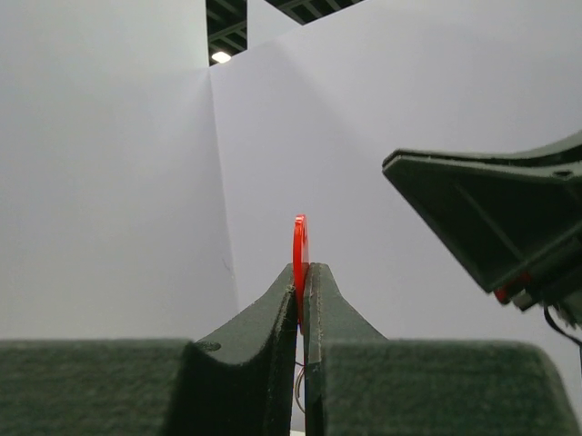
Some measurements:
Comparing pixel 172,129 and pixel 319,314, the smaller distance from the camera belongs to pixel 319,314.
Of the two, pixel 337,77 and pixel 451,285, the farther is pixel 337,77.
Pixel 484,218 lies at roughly nineteen centimetres from the camera.
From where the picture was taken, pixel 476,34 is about seventy-four centimetres away.
